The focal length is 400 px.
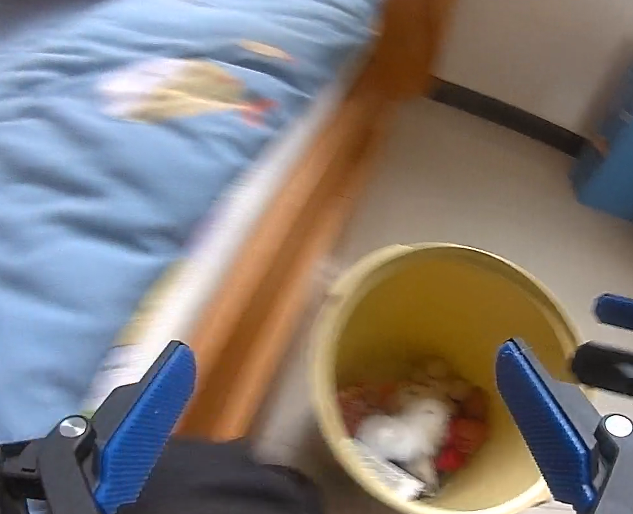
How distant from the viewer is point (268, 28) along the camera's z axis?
0.382m

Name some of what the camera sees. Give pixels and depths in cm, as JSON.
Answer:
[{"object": "blue quilt", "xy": [54, 141], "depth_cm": 25.6}]

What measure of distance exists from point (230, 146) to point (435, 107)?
96.8cm

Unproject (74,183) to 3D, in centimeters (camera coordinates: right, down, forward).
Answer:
(-17.0, -4.9, 23.7)

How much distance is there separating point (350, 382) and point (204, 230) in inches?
14.83

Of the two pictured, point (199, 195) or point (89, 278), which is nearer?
point (89, 278)

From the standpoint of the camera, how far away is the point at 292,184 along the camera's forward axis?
13.61 inches

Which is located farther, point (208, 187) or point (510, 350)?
point (208, 187)

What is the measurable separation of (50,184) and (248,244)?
0.159m

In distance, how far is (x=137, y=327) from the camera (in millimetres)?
223

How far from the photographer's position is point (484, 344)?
1.579ft

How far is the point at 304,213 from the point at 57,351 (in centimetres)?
25.2

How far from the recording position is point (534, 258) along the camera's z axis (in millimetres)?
774

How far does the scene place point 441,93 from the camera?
1066mm

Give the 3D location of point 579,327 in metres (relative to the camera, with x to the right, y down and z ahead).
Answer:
(0.536, 0.153, 0.677)

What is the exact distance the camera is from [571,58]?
826mm

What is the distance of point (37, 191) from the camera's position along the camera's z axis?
0.230 meters

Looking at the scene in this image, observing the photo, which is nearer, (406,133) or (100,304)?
(100,304)
